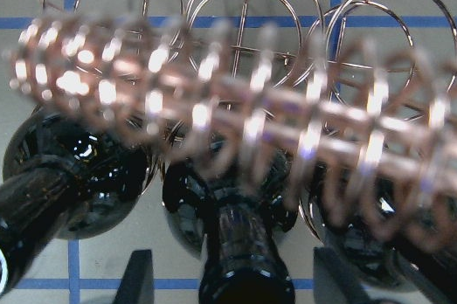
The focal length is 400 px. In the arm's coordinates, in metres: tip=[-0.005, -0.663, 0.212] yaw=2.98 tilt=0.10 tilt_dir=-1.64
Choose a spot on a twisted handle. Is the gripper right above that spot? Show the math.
Twisted handle: pixel (226, 110)
Going straight down, the gripper lands at: (232, 268)
Gap right in the image ≈ -0.007 m
Gap up in the image ≈ 0.060 m
Image right, in the arm's axes = (cos(yaw), sin(yaw)) = (cos(2.98), sin(2.98)) = (-0.987, 0.161)
Image up, in the arm's axes = (-sin(yaw), cos(yaw)) = (-0.161, -0.987)
Move = gap right · image right + gap up · image up = -0.007 · (-0.987, 0.161) + 0.060 · (-0.161, -0.987) = (-0.003, -0.060) m
Target = tip + move = (-0.005, -0.663) + (-0.003, -0.060) = (-0.008, -0.723) m
Length of the move = √((-0.003)² + (-0.060)²) = 0.060 m
Lined up (within 0.02 m)? 0.060 ≥ 0.02, so no
